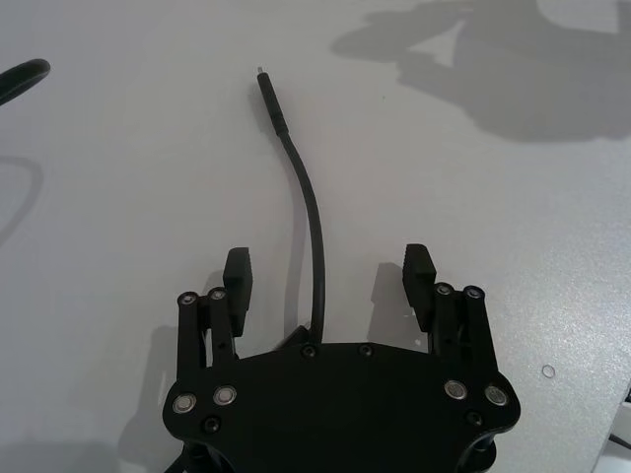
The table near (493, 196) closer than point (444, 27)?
yes
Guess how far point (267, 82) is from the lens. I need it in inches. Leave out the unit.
8.2
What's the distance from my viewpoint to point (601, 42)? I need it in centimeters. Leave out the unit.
21.6
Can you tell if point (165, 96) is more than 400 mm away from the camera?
no
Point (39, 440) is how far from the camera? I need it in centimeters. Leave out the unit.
15.0
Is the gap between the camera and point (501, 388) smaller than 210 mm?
yes
